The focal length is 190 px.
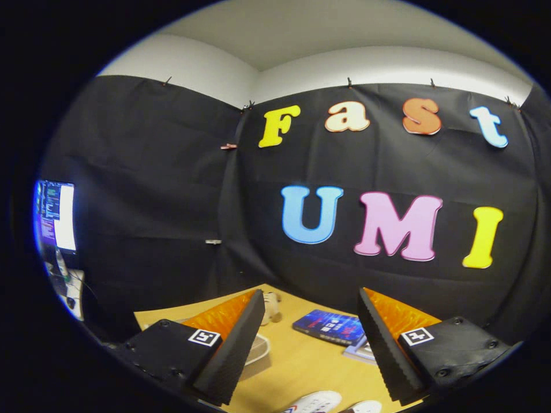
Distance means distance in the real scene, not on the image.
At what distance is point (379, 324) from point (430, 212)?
2.475 feet

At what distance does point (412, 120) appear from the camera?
641 millimetres

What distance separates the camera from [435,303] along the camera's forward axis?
19.18 inches

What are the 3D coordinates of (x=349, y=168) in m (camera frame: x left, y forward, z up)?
(-0.344, 0.827, 0.213)

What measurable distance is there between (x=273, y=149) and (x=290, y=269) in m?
0.842

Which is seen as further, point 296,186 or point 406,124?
point 296,186

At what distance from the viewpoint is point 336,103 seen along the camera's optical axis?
907 mm

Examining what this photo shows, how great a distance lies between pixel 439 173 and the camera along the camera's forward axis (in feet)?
1.825

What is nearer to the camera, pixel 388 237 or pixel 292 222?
pixel 388 237

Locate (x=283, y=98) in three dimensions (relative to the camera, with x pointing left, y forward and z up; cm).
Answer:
(-0.9, 120.9, 92.4)

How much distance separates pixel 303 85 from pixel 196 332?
5.262 feet

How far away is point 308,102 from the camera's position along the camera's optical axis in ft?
3.423

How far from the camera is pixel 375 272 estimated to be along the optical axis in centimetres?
69.9

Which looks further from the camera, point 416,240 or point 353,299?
point 353,299

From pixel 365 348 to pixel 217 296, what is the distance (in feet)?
3.430

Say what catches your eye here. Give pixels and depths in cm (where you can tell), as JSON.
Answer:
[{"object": "blue book", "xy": [330, 325], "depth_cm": 53.3}, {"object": "lit monitor", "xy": [56, 216]}, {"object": "wooden table", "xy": [298, 363]}]

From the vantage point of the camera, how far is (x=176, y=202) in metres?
1.104

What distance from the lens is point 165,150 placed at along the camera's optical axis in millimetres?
1064
